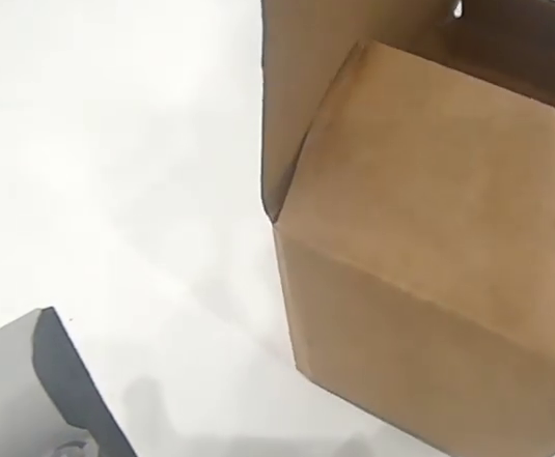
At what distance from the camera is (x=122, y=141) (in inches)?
8.13

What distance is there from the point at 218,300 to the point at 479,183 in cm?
10.6

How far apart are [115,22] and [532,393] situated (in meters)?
0.225

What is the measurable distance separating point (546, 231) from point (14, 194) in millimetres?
177

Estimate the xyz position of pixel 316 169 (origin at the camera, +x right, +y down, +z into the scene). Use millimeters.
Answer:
(7, -11, 95)

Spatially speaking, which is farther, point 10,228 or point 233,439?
point 10,228

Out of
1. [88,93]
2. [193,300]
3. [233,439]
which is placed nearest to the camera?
[233,439]

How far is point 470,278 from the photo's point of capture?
8.5 cm

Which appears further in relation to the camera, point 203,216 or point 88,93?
point 88,93

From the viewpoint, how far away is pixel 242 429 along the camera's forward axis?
0.150 metres

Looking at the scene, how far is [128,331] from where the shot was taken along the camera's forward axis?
0.166 meters

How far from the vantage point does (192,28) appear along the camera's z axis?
0.241m

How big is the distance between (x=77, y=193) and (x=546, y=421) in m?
0.170

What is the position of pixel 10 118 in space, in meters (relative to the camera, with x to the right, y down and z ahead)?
(-0.100, -0.040, 0.210)

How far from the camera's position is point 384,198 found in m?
0.091

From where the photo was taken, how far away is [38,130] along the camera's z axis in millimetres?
207

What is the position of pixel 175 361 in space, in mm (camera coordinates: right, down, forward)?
(-33, 42, 161)

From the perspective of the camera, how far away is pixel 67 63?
8.90 inches

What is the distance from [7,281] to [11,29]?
0.386 ft

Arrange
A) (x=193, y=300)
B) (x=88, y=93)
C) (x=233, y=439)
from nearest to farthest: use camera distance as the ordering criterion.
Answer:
(x=233, y=439) → (x=193, y=300) → (x=88, y=93)

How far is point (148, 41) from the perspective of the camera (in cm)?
23.5

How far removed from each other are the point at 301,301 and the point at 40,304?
0.332 feet

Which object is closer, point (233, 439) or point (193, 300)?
point (233, 439)
